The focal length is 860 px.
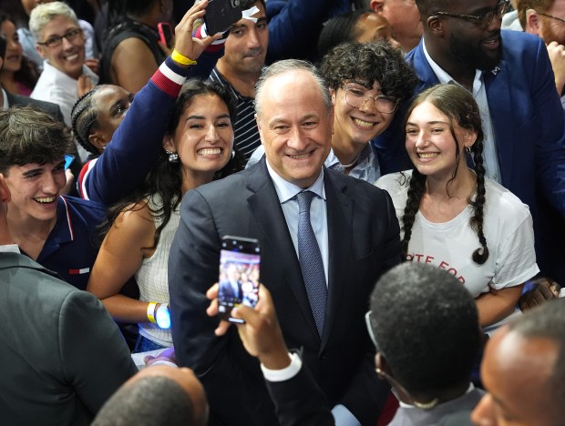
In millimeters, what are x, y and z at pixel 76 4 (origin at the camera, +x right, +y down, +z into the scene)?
(-1642, -1664, 6840)

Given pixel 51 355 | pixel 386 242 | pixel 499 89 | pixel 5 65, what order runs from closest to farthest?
pixel 51 355, pixel 386 242, pixel 499 89, pixel 5 65

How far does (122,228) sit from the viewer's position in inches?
131

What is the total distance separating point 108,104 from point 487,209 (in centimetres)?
185

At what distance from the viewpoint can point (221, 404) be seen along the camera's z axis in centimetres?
277

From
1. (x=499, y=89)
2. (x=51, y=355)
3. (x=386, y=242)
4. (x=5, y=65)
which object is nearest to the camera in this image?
(x=51, y=355)

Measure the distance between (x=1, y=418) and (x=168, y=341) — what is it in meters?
1.01

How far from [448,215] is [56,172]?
1.56 m

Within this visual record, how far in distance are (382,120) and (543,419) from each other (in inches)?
83.1

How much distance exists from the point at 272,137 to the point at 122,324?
1158 millimetres

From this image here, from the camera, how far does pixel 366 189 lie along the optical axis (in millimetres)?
2949

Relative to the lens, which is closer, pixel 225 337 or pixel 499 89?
pixel 225 337

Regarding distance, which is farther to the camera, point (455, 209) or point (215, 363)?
point (455, 209)

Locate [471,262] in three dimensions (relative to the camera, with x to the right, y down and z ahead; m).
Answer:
(0.73, 0.19, 3.31)

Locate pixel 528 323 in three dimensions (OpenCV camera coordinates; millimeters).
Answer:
(510, 230, 1785)

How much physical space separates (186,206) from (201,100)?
776mm

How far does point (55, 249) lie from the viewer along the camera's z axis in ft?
11.1

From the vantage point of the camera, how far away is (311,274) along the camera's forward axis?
9.11ft

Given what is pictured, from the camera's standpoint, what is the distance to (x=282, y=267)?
272 centimetres

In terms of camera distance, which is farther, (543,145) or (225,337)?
(543,145)

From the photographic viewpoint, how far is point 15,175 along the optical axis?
10.8ft

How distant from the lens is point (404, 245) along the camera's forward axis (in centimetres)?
334

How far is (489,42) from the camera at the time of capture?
3.75m
